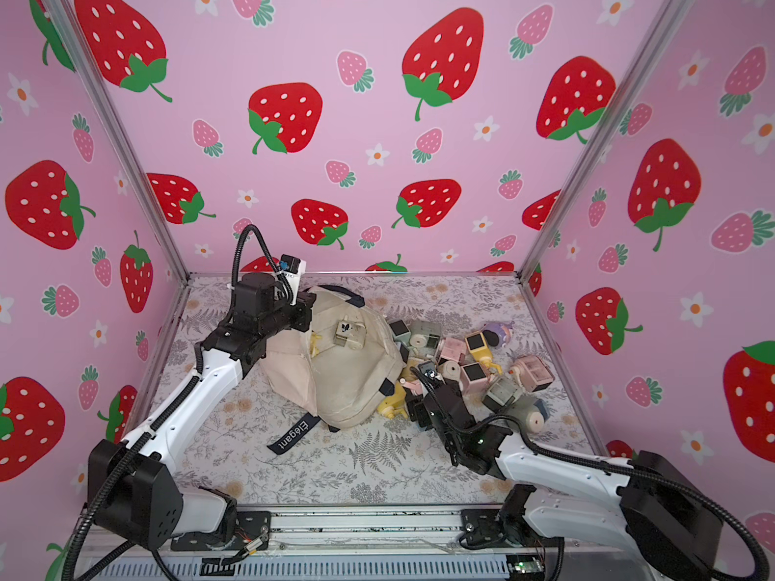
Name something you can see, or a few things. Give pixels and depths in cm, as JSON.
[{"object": "cream canvas tote bag", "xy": [336, 363], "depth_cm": 103.6}, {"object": "purple pencil sharpener", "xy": [497, 333], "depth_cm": 100.0}, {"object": "grey green pencil sharpener", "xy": [425, 336], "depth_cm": 100.6}, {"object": "mint green pencil sharpener", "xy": [400, 331], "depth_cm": 99.5}, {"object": "pale green pencil sharpener", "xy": [505, 388], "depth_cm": 90.7}, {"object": "white panda pencil sharpener", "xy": [349, 334], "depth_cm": 101.3}]
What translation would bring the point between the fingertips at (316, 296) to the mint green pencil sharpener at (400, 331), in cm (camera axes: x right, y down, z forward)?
22.4, 9.0, 20.1
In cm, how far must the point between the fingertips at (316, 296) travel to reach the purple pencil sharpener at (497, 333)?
54.6
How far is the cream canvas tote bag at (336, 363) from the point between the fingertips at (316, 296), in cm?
30.8
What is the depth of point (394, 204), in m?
1.07
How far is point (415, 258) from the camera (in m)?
1.23
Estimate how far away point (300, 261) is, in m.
0.69
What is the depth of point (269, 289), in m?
0.60
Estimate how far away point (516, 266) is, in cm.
126.4
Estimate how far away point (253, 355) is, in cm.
58.0
